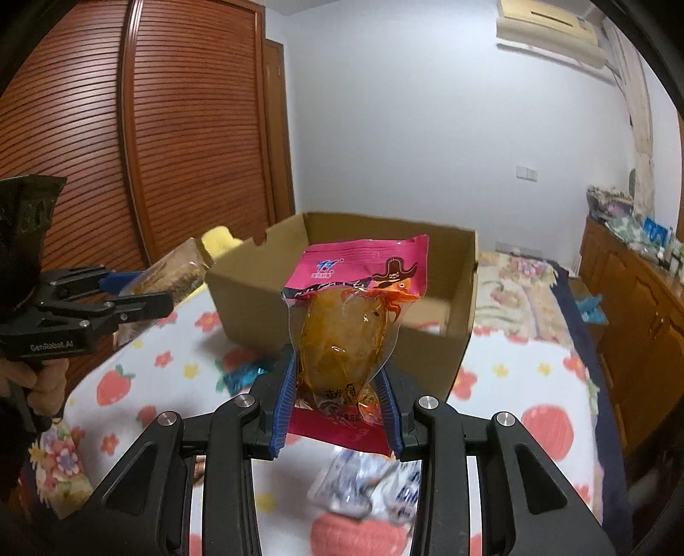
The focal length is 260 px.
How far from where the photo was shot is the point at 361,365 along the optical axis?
9.9cm

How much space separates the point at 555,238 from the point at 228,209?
2235mm

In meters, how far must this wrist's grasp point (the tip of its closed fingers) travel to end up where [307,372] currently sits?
0.03

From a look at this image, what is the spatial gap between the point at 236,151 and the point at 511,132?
1.78m

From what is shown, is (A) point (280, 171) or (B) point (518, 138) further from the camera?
(A) point (280, 171)

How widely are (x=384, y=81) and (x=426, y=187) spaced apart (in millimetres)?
909

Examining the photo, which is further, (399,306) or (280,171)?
(280,171)

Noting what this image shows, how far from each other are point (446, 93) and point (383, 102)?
1.612ft

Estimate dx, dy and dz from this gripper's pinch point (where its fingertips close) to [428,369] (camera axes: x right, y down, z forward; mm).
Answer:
(77, 36, 73)

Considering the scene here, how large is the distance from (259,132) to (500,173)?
5.321 ft

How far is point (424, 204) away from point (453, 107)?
809 millimetres

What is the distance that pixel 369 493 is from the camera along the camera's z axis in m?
0.16

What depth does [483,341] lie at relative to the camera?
319mm

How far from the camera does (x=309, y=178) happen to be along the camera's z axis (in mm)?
2229

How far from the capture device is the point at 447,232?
365 mm

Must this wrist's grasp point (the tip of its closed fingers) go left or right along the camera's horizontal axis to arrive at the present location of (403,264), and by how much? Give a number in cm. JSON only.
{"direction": "right", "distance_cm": 3.4}

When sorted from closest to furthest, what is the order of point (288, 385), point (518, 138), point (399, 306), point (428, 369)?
point (288, 385)
point (399, 306)
point (428, 369)
point (518, 138)

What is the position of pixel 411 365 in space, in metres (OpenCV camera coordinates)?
(0.065, 0.069, 0.208)

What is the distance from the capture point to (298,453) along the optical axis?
21.5 centimetres

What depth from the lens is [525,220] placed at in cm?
158.0

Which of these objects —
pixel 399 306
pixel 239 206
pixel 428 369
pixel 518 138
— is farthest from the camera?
pixel 518 138

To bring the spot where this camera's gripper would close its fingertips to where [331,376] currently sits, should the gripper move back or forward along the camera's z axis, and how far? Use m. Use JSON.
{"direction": "back", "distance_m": 0.031}

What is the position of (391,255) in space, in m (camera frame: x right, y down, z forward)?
(0.030, -0.015, 0.139)

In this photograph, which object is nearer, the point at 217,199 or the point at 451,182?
the point at 217,199

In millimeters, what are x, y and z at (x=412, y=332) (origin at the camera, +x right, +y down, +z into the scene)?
(58, 36, 188)

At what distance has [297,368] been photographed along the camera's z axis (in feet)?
0.35

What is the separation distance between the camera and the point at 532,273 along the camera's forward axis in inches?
39.86
